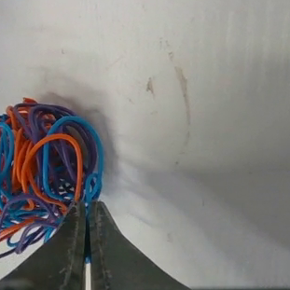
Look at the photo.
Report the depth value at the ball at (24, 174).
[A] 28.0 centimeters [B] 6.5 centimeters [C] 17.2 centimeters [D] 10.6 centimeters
C

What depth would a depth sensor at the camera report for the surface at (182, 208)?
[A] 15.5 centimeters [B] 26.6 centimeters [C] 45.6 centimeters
A

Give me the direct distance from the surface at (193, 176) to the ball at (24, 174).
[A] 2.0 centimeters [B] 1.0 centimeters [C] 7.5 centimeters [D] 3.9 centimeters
C

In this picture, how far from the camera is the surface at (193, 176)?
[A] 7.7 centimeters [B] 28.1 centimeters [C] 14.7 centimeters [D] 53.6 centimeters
C

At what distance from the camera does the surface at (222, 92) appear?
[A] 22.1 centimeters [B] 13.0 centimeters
B

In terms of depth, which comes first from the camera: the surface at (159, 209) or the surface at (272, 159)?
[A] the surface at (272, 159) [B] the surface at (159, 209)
A

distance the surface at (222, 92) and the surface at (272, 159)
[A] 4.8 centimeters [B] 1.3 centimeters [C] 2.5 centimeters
C

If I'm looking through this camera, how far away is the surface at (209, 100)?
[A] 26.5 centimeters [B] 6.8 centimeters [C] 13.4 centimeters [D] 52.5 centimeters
C

